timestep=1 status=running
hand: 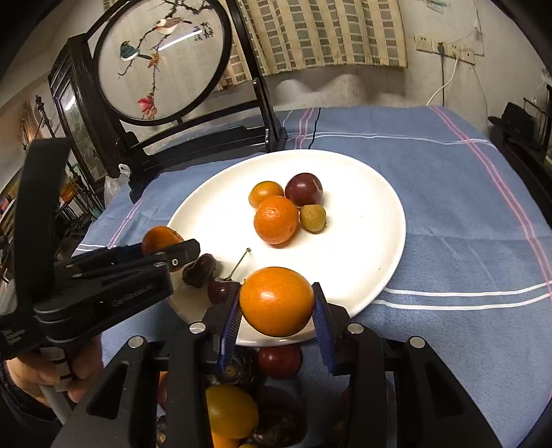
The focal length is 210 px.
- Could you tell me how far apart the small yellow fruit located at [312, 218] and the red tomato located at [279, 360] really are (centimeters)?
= 12.9
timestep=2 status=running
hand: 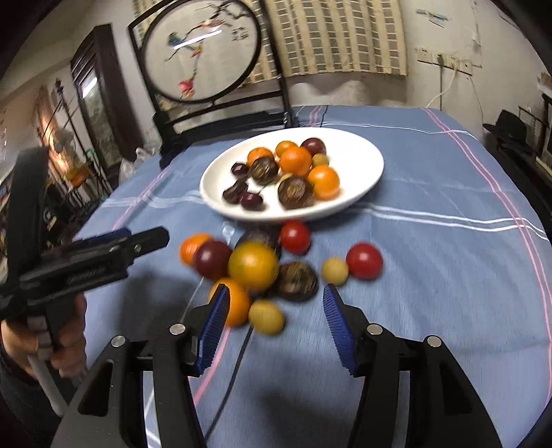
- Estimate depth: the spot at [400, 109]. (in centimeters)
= 47.2
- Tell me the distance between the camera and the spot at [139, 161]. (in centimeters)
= 111.4
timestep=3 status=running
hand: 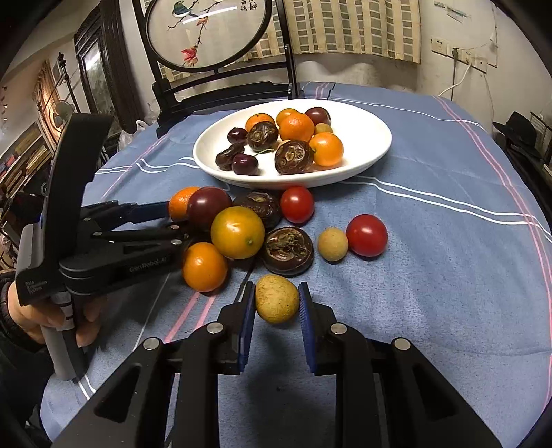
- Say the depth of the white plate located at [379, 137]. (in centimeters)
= 22.1
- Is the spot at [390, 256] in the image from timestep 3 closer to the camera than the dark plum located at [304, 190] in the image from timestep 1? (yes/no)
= yes
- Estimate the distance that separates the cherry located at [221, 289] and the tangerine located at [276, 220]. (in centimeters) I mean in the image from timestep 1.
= 7.5
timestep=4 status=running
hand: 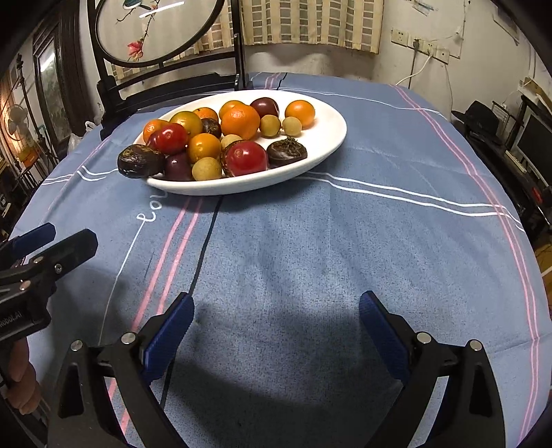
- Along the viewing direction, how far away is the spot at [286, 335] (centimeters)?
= 11.2
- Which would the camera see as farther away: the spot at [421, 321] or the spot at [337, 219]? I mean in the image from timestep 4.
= spot at [337, 219]
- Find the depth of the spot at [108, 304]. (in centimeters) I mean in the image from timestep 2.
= 20.0
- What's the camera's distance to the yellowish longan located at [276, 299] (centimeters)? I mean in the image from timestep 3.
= 10.9
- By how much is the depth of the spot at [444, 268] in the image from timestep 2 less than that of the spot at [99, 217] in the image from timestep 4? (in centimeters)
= 2.5
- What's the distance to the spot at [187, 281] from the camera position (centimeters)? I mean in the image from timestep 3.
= 13.8
